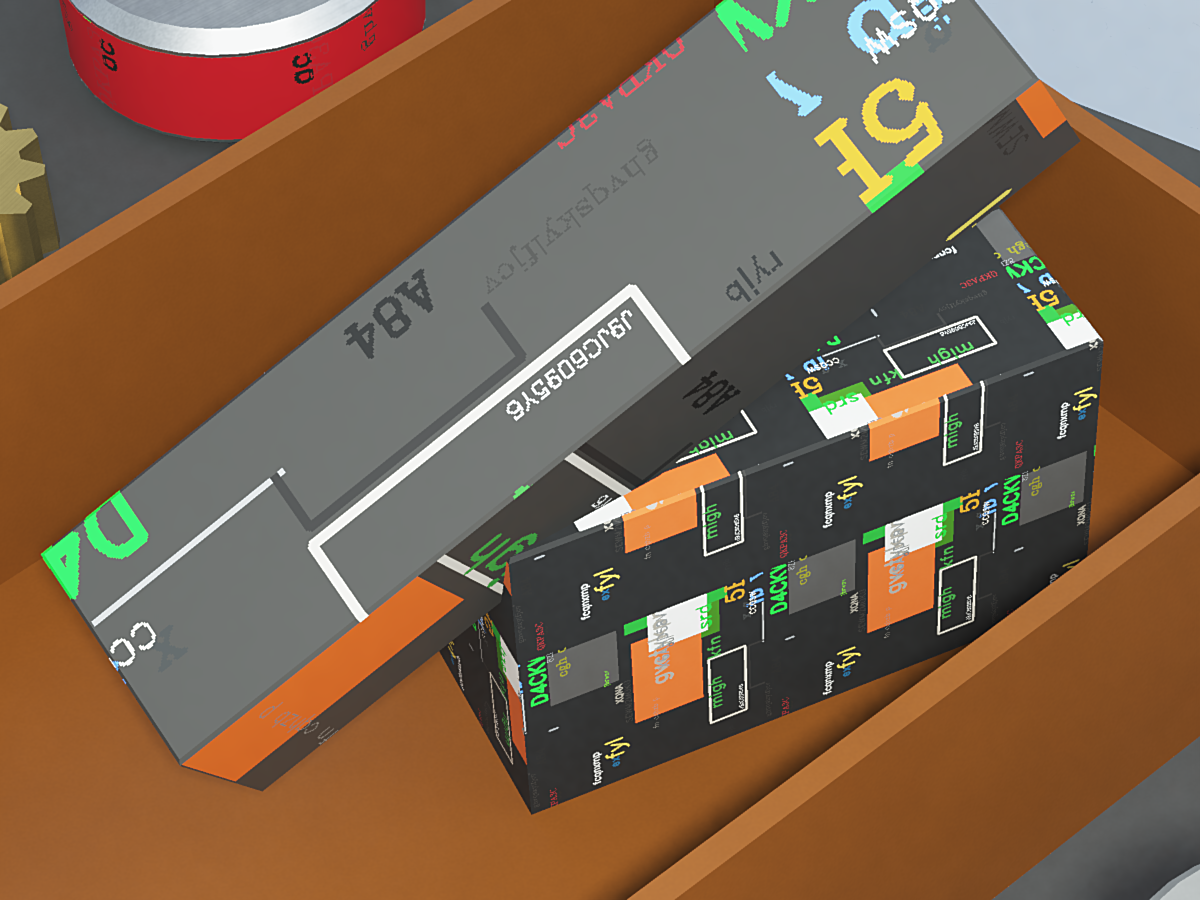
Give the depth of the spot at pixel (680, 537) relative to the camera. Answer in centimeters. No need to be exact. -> 72cm
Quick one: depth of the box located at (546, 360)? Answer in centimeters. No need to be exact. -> 69cm
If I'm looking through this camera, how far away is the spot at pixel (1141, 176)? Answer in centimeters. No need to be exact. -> 78cm
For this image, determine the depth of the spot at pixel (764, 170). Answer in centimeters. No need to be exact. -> 68cm
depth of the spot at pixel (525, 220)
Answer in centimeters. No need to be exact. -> 70cm
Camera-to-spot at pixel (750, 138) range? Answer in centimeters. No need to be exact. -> 69cm
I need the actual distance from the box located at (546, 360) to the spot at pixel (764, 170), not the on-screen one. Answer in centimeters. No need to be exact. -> 5cm
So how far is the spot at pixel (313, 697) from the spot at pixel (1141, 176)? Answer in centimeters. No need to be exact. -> 20cm
